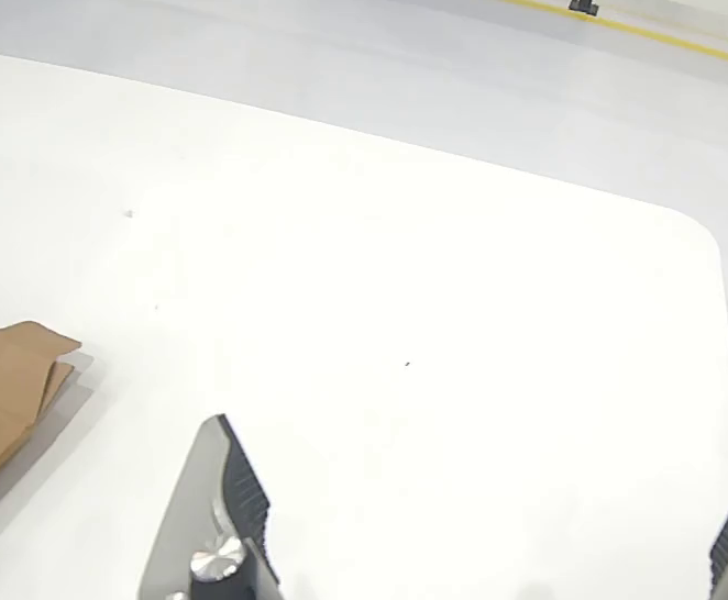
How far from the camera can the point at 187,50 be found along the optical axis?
88.60 inches

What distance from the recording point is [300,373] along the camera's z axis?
34.8 cm

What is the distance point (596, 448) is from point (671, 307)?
0.518 feet

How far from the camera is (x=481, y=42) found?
2.396 m

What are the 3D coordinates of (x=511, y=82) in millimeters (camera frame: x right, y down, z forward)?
(604, -864, 2150)

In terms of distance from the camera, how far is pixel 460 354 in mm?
355

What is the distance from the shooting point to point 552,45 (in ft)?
7.905

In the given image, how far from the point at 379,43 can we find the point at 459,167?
2.046 meters

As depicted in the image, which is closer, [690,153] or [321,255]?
[321,255]

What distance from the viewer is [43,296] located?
40.0 cm

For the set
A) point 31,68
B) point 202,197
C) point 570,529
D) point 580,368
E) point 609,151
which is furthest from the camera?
point 609,151

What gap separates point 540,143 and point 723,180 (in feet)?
2.251

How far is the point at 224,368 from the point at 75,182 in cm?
24.1

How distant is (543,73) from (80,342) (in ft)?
7.500

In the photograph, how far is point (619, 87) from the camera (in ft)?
7.104

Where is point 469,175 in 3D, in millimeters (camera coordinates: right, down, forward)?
(103, -116, 501)

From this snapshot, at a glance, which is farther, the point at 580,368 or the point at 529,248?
the point at 529,248

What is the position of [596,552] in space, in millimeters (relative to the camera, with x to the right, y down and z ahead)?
(127, 137, 254)

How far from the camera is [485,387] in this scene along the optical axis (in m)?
0.336

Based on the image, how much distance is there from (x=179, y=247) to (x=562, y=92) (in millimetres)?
2079

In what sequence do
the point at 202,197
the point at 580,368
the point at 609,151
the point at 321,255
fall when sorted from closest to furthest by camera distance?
1. the point at 580,368
2. the point at 321,255
3. the point at 202,197
4. the point at 609,151

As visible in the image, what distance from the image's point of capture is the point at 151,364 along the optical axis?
14.00 inches

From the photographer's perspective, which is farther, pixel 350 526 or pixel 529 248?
pixel 529 248
